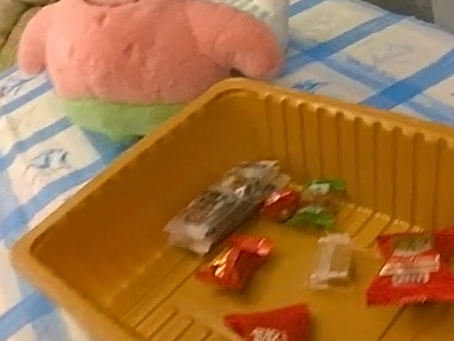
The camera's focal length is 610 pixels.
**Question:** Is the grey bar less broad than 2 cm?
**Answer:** No

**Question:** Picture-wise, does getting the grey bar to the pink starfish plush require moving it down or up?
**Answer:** Up

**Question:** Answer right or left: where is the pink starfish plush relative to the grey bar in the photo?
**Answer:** Left

